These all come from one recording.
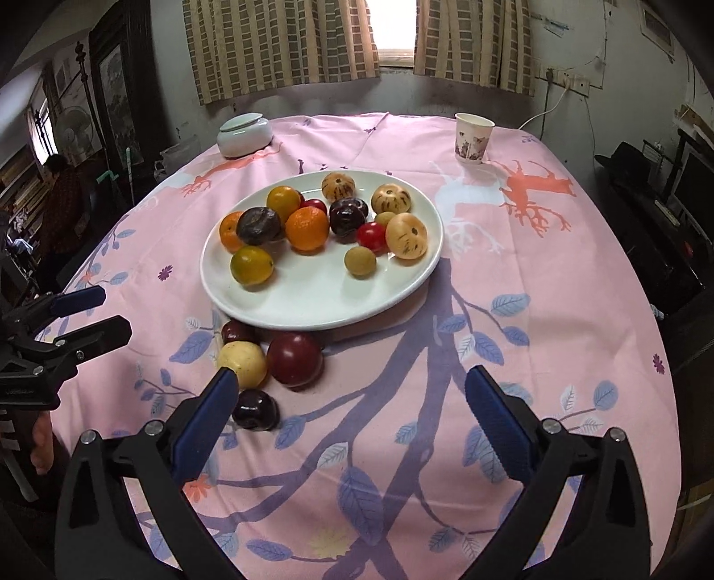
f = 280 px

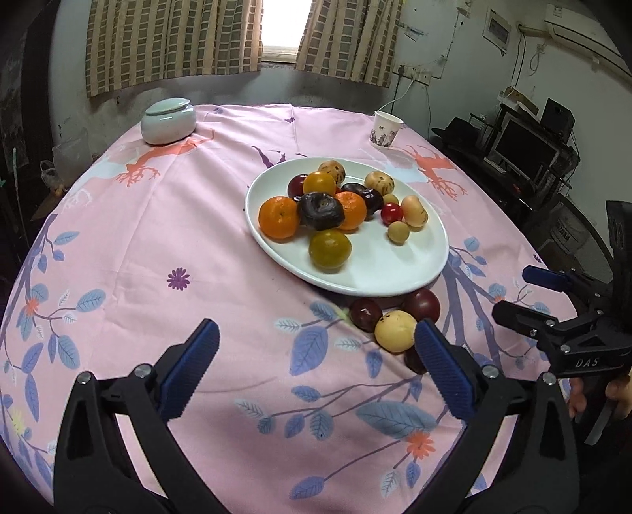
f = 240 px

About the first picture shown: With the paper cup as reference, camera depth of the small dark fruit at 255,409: closer.
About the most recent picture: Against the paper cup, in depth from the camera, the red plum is closer.
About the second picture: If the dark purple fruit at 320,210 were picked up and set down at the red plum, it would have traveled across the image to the right.
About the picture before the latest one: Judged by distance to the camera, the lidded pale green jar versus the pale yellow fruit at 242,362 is farther.
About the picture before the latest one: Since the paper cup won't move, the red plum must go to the right in the image to meet it.
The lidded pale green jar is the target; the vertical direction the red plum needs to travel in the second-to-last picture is up.
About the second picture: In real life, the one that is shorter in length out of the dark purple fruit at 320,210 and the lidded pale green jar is the dark purple fruit.
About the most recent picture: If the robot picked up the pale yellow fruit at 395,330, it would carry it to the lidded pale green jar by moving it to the left in the frame.
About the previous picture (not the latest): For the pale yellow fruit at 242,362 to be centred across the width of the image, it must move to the right.
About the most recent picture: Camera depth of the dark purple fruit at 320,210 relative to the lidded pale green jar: closer.
